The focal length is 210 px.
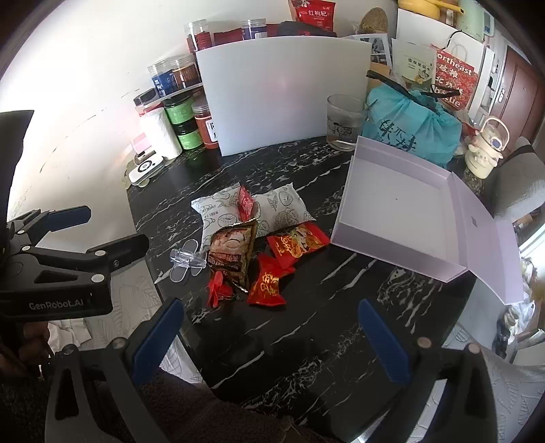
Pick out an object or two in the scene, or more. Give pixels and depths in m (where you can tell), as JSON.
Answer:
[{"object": "red flower", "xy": [219, 290], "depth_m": 0.256}, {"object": "white board", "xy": [282, 91], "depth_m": 0.339}, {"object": "teal bag", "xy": [412, 125], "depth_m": 0.274}, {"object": "black marble table", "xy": [306, 327], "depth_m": 0.250}, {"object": "clear plastic clip", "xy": [187, 262]}, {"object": "glass", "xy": [342, 123]}]

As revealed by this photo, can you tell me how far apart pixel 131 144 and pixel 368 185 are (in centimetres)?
58.9

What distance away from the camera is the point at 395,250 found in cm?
25.2

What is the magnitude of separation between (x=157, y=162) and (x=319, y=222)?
1.272 feet

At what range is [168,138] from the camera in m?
0.40

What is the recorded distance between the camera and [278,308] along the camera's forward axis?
26.6 cm

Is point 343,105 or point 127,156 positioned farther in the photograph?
point 127,156

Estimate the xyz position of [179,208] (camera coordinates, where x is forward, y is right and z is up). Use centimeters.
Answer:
(36.6, -17.4, 5.0)

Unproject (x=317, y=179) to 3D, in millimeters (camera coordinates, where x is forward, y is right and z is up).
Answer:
(376, 85, 102)

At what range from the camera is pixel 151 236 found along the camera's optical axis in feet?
1.11

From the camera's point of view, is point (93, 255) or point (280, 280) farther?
point (280, 280)

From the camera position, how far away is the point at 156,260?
12.38 inches

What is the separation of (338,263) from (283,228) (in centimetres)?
10.0

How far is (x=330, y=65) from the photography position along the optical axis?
0.30 meters

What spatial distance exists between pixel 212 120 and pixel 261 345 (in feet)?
1.31

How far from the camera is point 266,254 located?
30.7 centimetres

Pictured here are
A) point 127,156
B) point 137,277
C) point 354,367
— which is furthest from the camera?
point 137,277

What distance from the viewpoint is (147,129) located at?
0.36 m
